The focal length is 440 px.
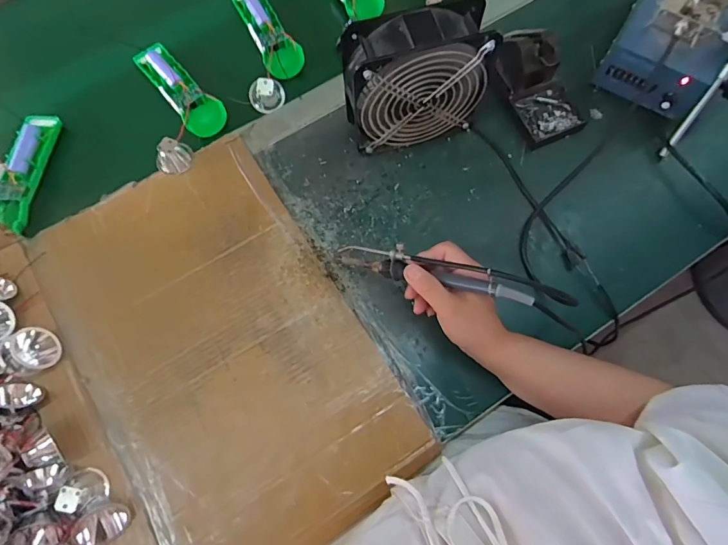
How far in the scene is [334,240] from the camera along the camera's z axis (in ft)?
1.626

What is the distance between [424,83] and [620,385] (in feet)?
1.076

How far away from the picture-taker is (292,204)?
510 millimetres

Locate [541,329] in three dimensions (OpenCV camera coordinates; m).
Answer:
(0.166, 0.053, 0.413)

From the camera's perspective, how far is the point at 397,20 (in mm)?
405

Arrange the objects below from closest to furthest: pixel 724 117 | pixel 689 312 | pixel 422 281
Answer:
pixel 422 281
pixel 724 117
pixel 689 312

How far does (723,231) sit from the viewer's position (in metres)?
0.448

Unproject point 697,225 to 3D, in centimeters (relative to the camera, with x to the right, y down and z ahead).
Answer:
(34.8, -4.9, 46.0)

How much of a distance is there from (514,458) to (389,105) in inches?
13.50

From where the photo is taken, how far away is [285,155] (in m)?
0.530

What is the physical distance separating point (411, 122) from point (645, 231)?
273 millimetres

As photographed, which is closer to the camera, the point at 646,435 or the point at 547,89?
the point at 646,435

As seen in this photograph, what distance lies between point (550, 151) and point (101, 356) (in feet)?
1.756

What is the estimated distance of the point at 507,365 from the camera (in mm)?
398

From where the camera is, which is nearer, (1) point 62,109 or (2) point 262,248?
(2) point 262,248

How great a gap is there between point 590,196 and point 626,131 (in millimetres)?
90

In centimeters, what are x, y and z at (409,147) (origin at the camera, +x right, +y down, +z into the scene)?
(5.5, -15.0, 52.7)

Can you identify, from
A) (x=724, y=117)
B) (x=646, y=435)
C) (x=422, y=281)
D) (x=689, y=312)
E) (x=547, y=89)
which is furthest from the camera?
(x=689, y=312)

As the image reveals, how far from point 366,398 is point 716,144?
0.446 m

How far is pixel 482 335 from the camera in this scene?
1.313 feet

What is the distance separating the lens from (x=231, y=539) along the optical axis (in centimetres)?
39.0

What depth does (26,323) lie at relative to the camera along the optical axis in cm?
45.2

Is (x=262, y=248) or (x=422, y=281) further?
(x=262, y=248)
